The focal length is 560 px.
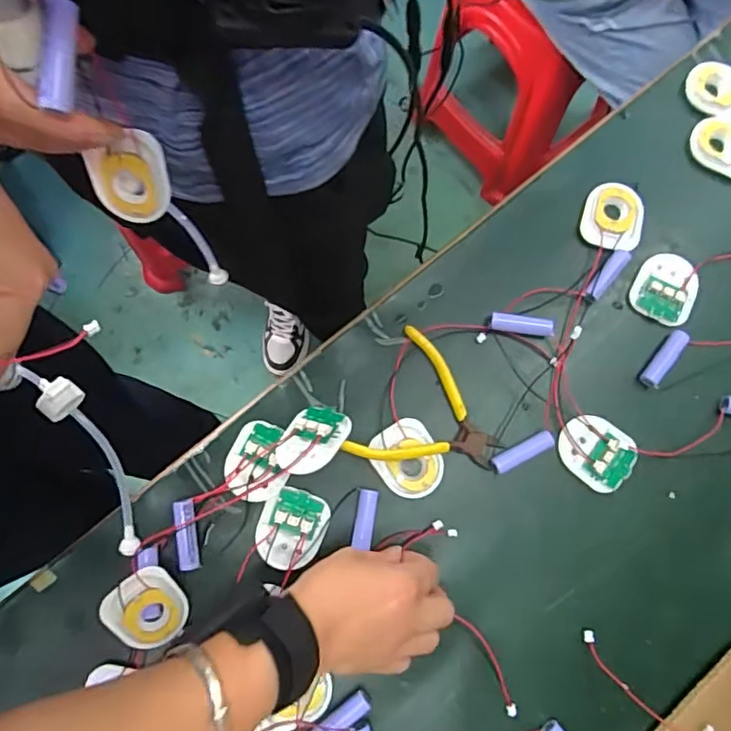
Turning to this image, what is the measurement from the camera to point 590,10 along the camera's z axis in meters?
0.767

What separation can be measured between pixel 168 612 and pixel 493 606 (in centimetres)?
24.2

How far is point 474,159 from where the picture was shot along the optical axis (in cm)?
123.7

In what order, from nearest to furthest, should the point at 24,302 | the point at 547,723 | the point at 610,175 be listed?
the point at 24,302 < the point at 547,723 < the point at 610,175

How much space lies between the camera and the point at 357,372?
0.453 metres

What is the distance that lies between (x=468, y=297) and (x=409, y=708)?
1.032 ft

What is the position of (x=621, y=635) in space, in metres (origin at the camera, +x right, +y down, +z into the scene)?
(0.189, 0.199, 0.416)

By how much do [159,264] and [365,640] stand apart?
1049 millimetres

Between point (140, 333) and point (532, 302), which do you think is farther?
point (140, 333)

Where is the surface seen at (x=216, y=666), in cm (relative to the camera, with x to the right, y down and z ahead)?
(-7.6, 15.4, 28.8)

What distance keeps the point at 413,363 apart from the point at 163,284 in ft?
3.217

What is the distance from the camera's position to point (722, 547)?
16.90 inches

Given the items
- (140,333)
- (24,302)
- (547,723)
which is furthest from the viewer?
(140,333)

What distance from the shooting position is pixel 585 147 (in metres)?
0.488

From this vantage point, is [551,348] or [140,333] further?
[140,333]

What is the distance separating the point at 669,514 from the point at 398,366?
0.782 feet

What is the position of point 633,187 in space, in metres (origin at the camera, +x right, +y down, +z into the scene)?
(0.234, -0.155, 0.491)

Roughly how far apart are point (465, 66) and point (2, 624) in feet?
4.521

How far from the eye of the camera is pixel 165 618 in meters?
0.414

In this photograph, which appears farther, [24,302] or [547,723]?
[547,723]

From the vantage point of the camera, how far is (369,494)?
43.0 cm

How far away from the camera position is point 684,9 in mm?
768

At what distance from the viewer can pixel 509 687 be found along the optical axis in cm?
41.2
